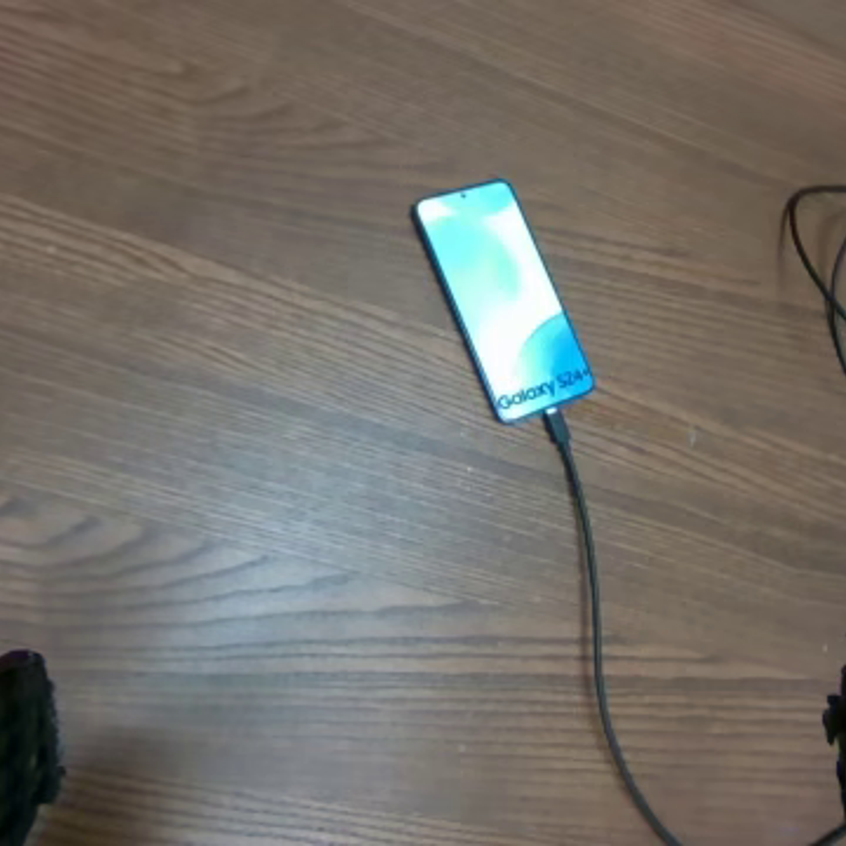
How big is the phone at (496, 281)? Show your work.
Physical span ≈ 15.5 cm
Edge pixels: (459, 190), (549, 406)
Span in the image = √((549 - 459)² + (406 - 190)²) = 234 px
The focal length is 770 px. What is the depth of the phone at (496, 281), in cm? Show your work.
Distance from the camera = focal length × physical span / span in the image = 770 × 15.5 / 234 = 51.0 cm
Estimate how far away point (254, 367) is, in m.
0.447
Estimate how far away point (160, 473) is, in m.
0.419
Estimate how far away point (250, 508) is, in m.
0.430
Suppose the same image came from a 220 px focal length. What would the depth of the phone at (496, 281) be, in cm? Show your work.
Distance from the camera = focal length × physical span / span in the image = 220 × 15.5 / 234 = 14.6 cm
